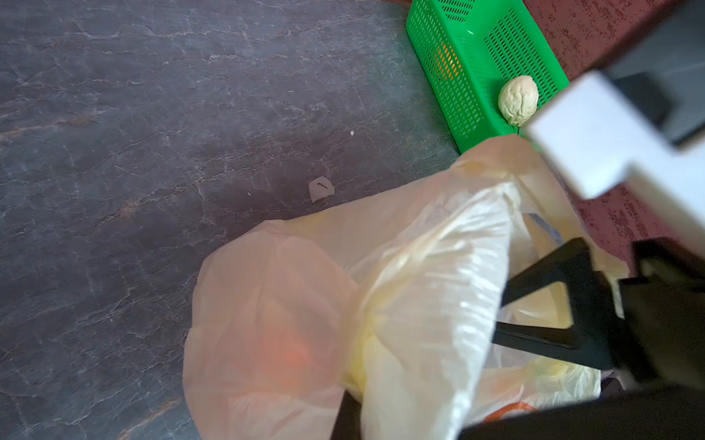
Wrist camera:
Input: Can you tell how far the surface at (387, 43) is from the camera (mm)? Format: JSON
Output: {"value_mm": 514}
Input: how far away is the surface at (387, 43) from the surface at (490, 86)
In mm, please. Format: JSON
Output: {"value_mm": 238}
Input: Which would the camera see as farther away: the surface at (63, 250) or the surface at (628, 53)? Format: JSON
Output: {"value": "surface at (63, 250)"}
Input: How far is the surface at (609, 288) from where the picture was taken (mm)? Format: JSON
Output: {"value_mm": 133}
Input: Is the surface at (41, 54) nearer to the camera than the surface at (490, 86), or the other way round? Format: JSON
Output: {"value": "surface at (41, 54)"}
Input: In this picture, how far from the camera is the surface at (303, 89) (mm)? Format: JSON
Output: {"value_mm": 405}
Input: distance the surface at (609, 288) and the surface at (41, 54)
In mm, please. Format: JSON
Output: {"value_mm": 507}
